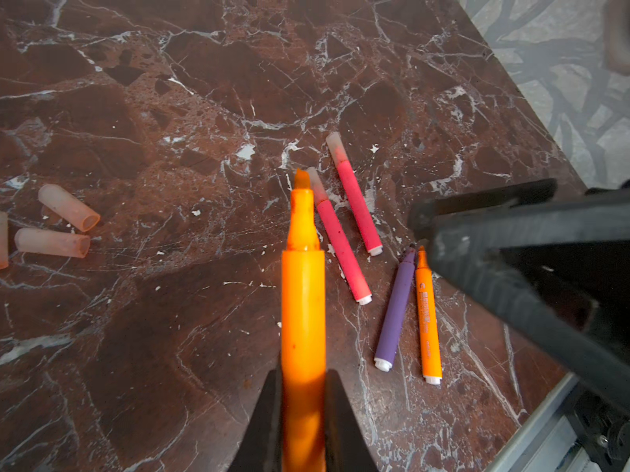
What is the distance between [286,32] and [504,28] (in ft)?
1.727

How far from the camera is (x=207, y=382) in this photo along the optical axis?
0.187 m

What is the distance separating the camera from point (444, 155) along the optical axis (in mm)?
373

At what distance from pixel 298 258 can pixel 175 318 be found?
15.4 centimetres

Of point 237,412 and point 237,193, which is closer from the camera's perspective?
point 237,412

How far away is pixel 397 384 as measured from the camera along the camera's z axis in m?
0.237

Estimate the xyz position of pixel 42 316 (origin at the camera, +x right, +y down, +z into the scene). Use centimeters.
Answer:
(-17.9, 4.9, 16.7)

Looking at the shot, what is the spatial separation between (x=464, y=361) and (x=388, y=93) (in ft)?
1.071

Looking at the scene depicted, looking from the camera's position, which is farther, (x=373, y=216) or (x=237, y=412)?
(x=373, y=216)

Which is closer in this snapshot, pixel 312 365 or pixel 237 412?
pixel 312 365

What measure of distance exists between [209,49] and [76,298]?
0.870 feet

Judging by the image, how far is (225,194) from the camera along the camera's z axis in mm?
240

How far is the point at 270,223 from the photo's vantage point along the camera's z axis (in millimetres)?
246

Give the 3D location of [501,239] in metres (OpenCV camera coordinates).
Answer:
(0.056, 0.001, 0.082)

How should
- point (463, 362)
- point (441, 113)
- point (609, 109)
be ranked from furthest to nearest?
point (609, 109)
point (441, 113)
point (463, 362)

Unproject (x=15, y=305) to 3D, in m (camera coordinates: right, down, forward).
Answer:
(-0.194, 0.042, 0.164)

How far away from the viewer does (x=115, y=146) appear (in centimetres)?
21.9

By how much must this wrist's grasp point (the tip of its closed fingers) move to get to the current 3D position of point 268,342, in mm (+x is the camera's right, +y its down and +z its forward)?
(-33, 29, 116)

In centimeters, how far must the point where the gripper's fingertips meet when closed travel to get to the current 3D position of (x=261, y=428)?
3.0

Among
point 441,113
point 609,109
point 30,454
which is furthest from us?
point 609,109

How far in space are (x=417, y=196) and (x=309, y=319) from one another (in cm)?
28.1

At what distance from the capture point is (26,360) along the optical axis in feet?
0.516

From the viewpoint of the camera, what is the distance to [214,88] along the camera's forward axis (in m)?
0.275

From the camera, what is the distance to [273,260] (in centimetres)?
23.5

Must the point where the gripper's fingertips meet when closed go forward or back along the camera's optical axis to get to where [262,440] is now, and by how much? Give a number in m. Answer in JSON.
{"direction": "back", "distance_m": 0.031}

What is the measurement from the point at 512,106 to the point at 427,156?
0.273m

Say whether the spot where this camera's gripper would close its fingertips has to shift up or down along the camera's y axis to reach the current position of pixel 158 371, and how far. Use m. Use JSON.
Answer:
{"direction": "down", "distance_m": 0.037}
